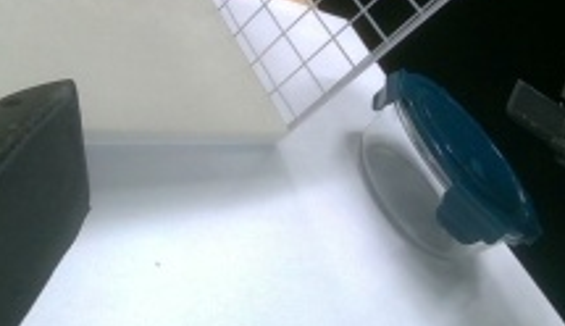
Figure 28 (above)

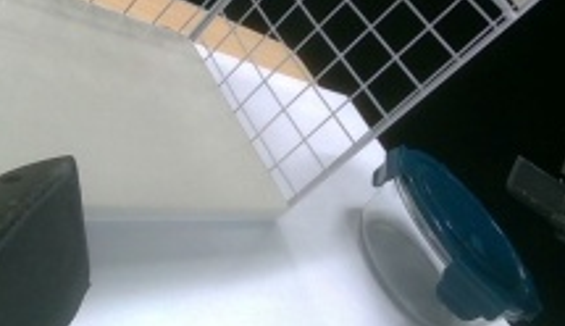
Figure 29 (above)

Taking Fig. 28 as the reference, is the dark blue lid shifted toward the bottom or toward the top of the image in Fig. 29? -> Toward the bottom.
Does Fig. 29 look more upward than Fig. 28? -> Yes.
